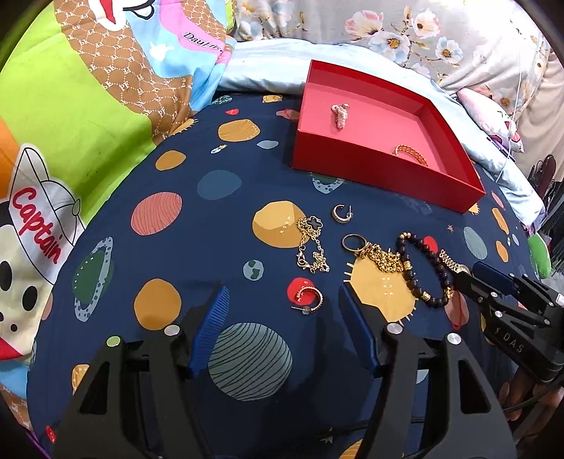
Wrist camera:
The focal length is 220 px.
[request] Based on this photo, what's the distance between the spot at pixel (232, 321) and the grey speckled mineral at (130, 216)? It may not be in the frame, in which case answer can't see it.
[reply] can't see it
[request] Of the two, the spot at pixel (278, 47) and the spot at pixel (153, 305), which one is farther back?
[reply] the spot at pixel (278, 47)
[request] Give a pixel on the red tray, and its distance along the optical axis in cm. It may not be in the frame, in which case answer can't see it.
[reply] (381, 180), 20cm
